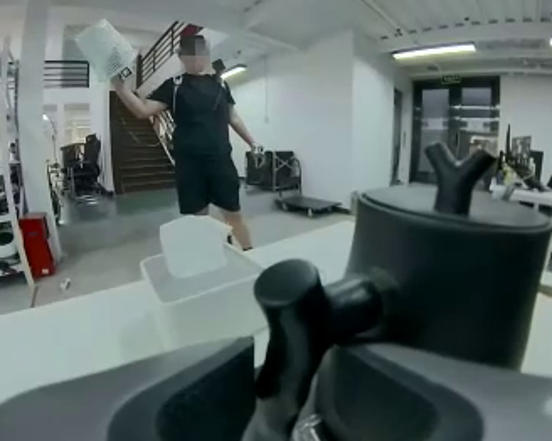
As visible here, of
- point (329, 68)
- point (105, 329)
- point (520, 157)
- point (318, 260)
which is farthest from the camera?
point (329, 68)

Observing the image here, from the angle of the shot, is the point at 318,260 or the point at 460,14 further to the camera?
the point at 460,14

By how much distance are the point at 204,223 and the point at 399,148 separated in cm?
551.2

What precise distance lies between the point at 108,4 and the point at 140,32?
5576 millimetres

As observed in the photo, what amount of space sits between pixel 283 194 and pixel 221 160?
2610mm

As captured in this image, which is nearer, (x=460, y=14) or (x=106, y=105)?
(x=460, y=14)

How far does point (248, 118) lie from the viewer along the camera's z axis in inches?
196.90

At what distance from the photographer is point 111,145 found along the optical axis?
151.00 inches

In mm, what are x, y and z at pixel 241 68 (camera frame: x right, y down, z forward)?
(-638, -2729, 4106)

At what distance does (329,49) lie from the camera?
3362mm

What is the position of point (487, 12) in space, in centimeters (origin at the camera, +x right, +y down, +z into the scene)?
(258.7, -256.1, 196.8)

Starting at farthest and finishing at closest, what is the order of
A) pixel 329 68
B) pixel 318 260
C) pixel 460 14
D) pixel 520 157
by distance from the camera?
pixel 329 68 → pixel 460 14 → pixel 520 157 → pixel 318 260

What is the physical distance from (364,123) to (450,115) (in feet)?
7.660

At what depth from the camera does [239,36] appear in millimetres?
3065

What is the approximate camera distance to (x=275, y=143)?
4643mm

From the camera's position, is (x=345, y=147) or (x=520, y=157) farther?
(x=345, y=147)

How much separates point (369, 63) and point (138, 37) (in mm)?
6615

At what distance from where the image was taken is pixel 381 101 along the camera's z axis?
382.9cm

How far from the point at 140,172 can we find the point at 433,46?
514.9 cm

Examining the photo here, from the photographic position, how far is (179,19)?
237.8 cm

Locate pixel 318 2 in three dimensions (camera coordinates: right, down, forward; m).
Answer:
(0.497, -2.643, 2.455)

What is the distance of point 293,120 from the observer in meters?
4.195

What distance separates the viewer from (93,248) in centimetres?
238.9
